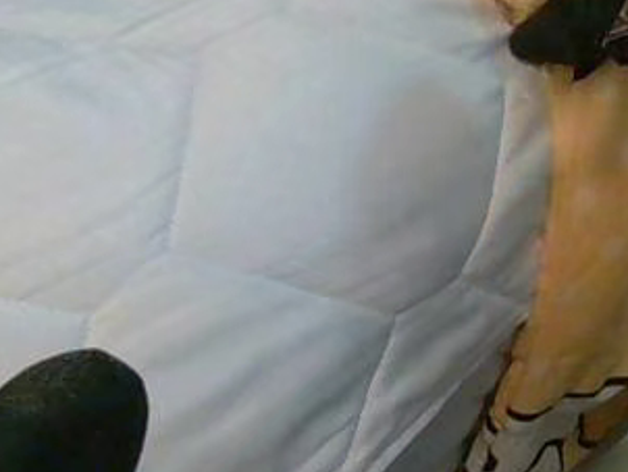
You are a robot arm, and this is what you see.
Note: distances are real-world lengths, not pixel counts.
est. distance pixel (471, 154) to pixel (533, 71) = 5 centimetres.
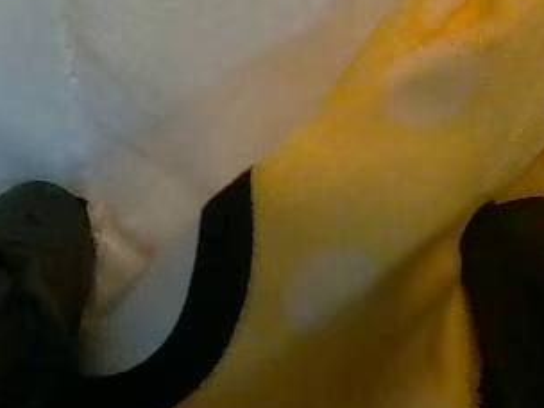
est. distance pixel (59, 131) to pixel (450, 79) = 5 centimetres.
